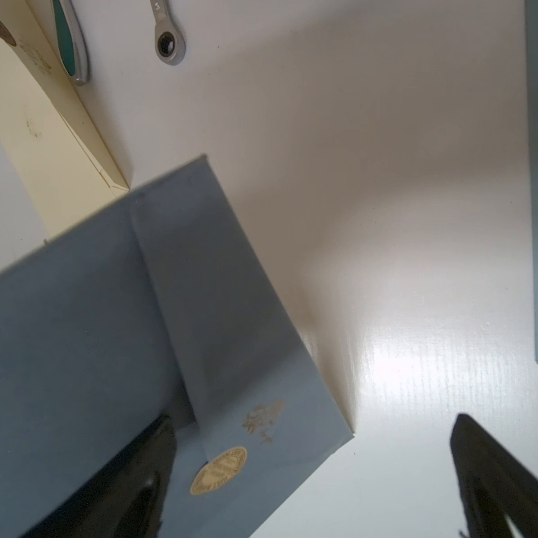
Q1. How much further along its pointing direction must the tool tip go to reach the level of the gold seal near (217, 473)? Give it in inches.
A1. About 0.4 inches along the axis.

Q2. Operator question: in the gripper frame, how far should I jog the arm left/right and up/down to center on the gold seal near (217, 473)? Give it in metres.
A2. Move 0.037 metres to the left and 0.036 metres down.

